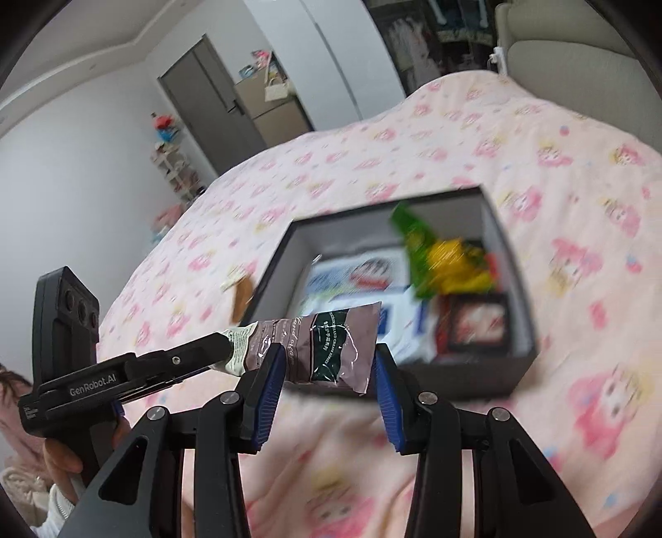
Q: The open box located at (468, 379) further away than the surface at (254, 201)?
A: No
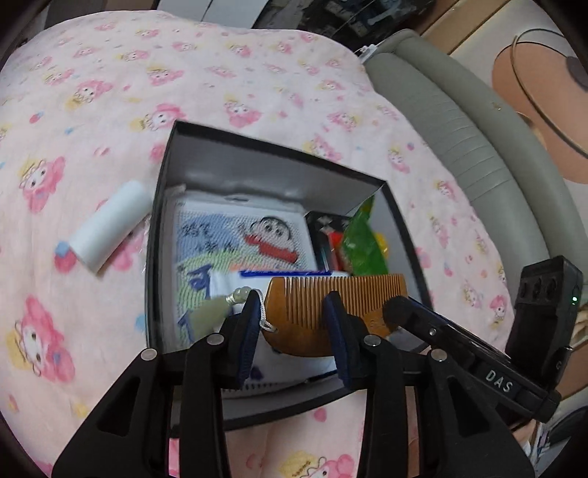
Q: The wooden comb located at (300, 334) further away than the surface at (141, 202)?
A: No
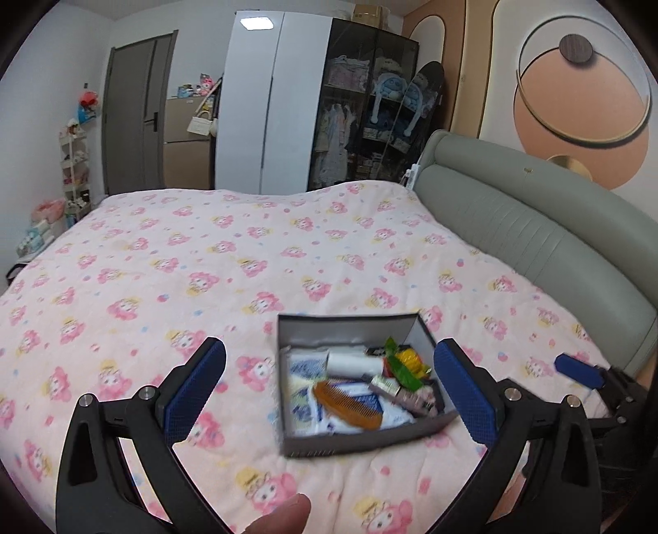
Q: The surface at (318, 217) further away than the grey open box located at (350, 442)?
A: Yes
